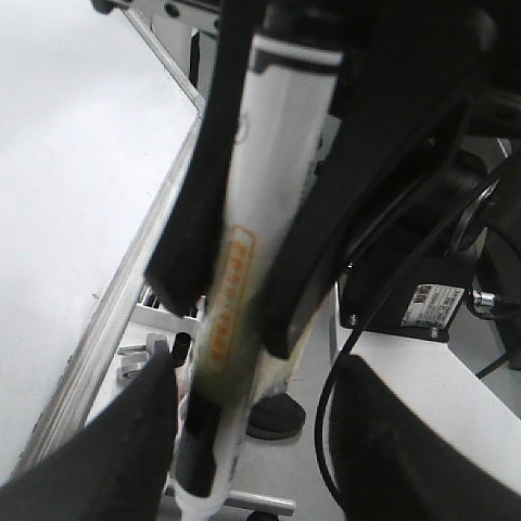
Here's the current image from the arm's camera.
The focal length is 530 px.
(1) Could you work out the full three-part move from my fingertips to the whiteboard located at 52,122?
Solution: 4.8 in to the left; 0.9 in up; 9.2 in forward
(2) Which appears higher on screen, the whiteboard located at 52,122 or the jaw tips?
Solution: the whiteboard located at 52,122
